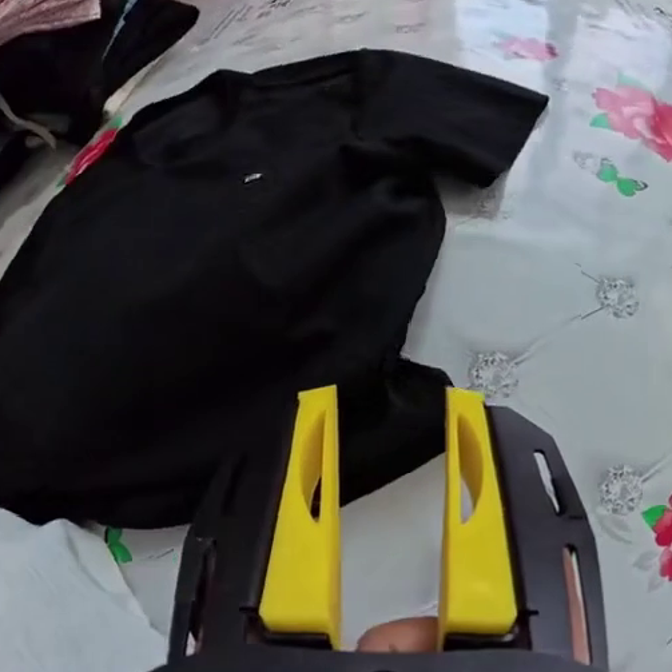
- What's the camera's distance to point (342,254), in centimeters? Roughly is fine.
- 33 cm.
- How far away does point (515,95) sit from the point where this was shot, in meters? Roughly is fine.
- 0.39 m.
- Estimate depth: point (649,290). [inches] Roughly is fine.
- 11 in.
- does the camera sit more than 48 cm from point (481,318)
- No.
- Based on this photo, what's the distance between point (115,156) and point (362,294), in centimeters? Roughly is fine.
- 54 cm.
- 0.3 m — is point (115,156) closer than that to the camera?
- No.
